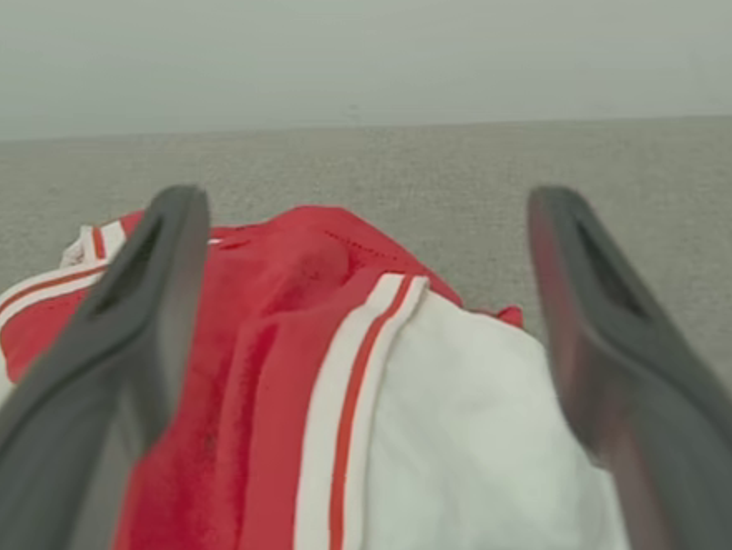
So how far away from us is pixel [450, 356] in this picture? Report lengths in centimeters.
Approx. 26.0 centimeters.
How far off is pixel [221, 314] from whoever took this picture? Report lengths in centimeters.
Approx. 26.5 centimeters.
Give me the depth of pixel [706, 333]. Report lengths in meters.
Approx. 0.308 meters.
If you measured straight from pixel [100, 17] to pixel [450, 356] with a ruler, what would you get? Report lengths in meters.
Approx. 0.531 meters.
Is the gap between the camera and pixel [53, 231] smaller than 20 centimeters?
No.
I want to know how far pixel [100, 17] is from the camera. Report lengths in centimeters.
Approx. 66.0 centimeters.
